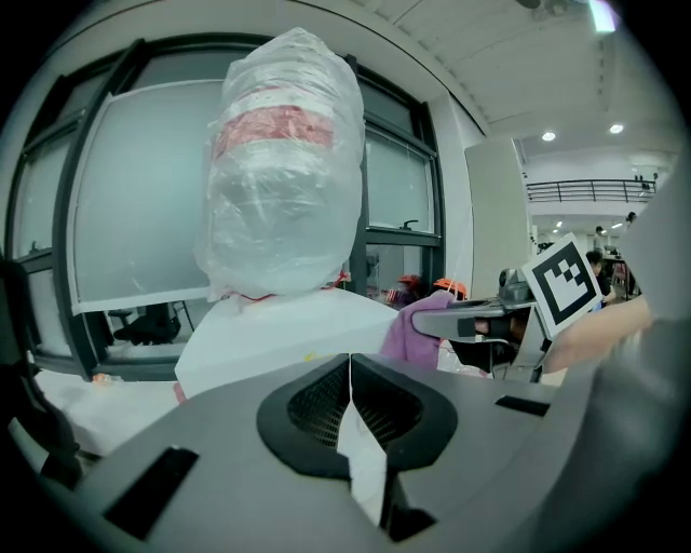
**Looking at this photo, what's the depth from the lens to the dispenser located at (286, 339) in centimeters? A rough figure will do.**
16

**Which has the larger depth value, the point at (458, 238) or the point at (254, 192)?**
point at (458, 238)

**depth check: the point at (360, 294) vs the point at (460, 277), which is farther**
point at (460, 277)

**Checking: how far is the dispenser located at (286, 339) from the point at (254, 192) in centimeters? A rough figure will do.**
16

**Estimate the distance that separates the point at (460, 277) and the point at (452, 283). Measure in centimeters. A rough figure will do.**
11

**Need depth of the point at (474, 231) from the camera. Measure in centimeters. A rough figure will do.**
104

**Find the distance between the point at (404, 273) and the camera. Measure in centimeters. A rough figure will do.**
163

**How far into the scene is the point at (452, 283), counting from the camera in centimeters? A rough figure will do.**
114

